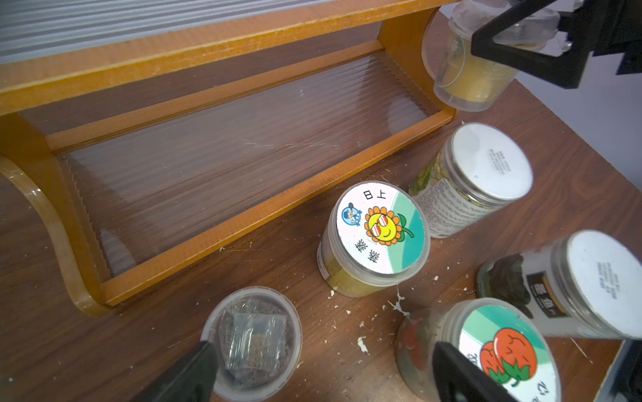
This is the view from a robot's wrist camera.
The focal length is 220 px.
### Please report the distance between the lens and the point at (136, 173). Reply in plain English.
I'd say 25.2 cm.

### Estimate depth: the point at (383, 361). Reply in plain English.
It's 22.5 cm away.

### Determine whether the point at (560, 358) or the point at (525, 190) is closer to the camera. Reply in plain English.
The point at (525, 190) is closest.

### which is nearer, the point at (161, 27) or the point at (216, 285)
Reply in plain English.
The point at (161, 27), I think.

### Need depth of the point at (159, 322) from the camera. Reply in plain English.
It's about 20.5 cm away.

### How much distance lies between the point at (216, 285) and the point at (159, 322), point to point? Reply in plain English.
Just about 5.4 cm.

